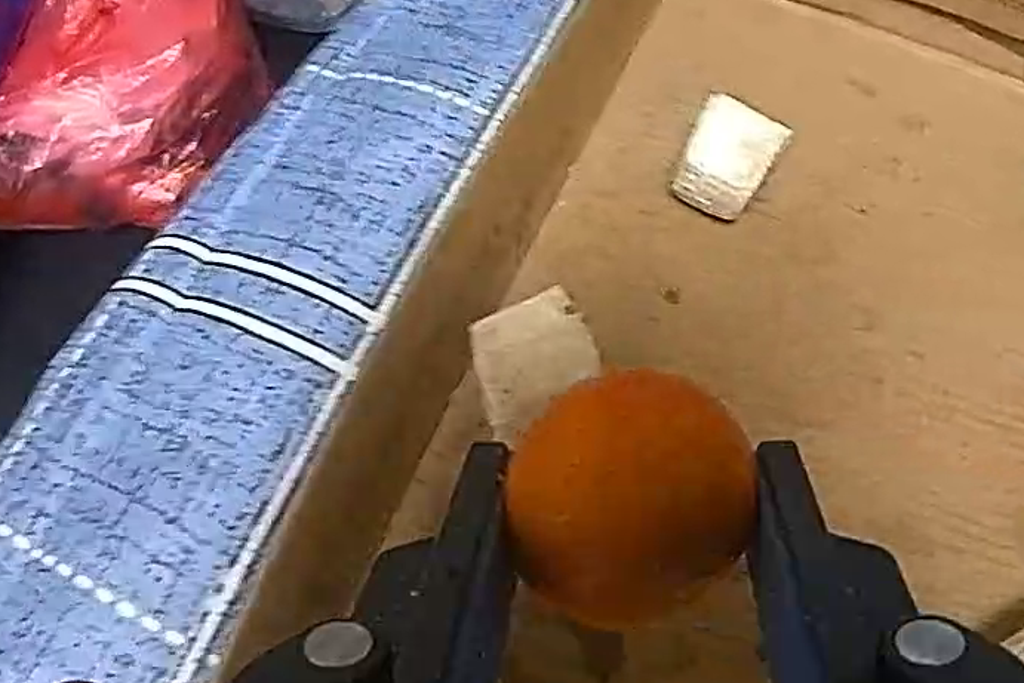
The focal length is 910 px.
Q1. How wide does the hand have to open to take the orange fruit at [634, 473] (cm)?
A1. 3.1 cm

